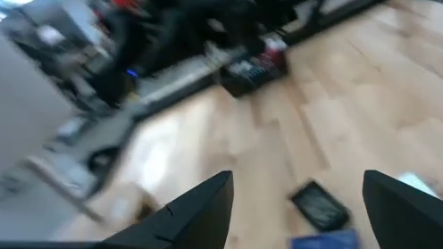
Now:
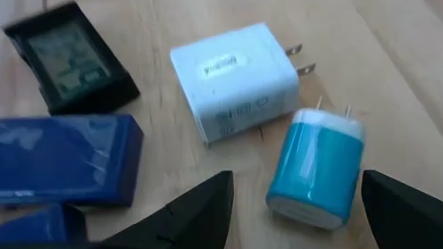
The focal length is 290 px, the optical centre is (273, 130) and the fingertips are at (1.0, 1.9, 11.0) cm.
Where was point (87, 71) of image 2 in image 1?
[330, 212]
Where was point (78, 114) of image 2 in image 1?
[329, 231]
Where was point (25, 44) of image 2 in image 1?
[298, 203]
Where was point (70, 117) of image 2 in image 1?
[328, 233]
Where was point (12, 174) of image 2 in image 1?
out of view
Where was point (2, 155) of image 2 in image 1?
out of view
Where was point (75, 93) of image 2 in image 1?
[328, 222]
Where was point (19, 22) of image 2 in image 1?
[293, 194]
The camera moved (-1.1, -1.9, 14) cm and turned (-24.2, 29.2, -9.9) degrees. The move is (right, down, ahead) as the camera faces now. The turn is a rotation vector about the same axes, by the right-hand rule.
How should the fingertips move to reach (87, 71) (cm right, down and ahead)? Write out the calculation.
In image 1: (330, 212)
Lens distortion: small
With the camera's turn undone = (330, 212) rotated by (24.2, -29.2, 9.9) degrees = (173, 81)
Disparity in x = 173 - 87 = 86 px
Pixels from centre = 173 - 273 = -100 px
Depth = (focal length × move right - pixels from centre × move ahead) / disparity = (290 × (-1.1) - (-100) × 14) / 86 = (-319 - (-1400)) / 86 = 1081 / 86 = 12.6 cm
Right of the camera = (x - centre x) × depth / focal length = (87 - 273) × 12.6 / 290 = -8.1 cm
Down from the camera = (y - centre y) × depth / focal length = (71 - 130) × 12.6 / 290 = -2.6 cm
From the fingertips = (right, down, depth) - fingertips = (-8.1, -2.6, 12.6) - (1.0, 1.9, 11.0) = (-9.1, -4.5, 1.6) cm
Between the fingers? no
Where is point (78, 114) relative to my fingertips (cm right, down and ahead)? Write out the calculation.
In image 1: (329, 231)
Lens distortion: small
With the camera's turn undone = (329, 231) rotated by (24.2, -29.2, 9.9) degrees = (169, 99)
Disparity in x = 169 - 78 = 91 px
Pixels from centre = 169 - 273 = -104 px
Depth = (focal length × move right - pixels from centre × move ahead) / disparity = (290 × (-1.1) - (-104) × 14) / 91 = (-319 - (-1456)) / 91 = 1137 / 91 = 12.5 cm
Right of the camera = (x - centre x) × depth / focal length = (78 - 273) × 12.5 / 290 = -8.4 cm
Down from the camera = (y - centre y) × depth / focal length = (114 - 130) × 12.5 / 290 = -0.7 cm
From the fingertips = (right, down, depth) - fingertips = (-8.4, -0.7, 12.5) - (1.0, 1.9, 11.0) = (-9.4, -2.6, 1.5) cm
Between the fingers? no
